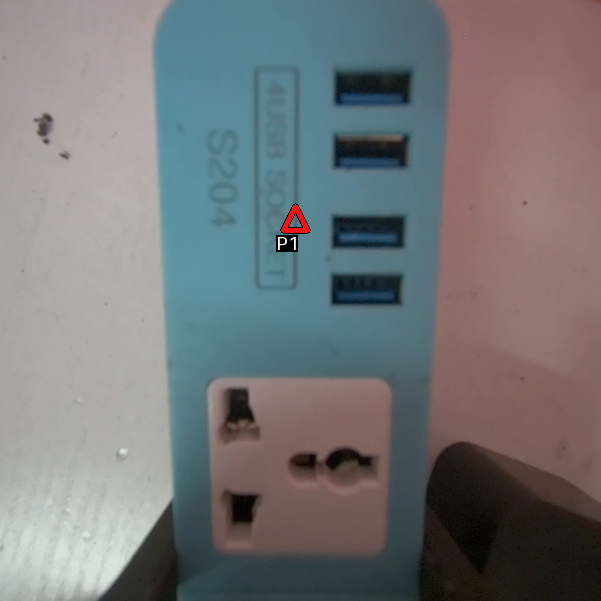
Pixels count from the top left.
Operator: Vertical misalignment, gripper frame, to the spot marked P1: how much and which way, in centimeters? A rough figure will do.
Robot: 7 up
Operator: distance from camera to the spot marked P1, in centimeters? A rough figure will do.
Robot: 6
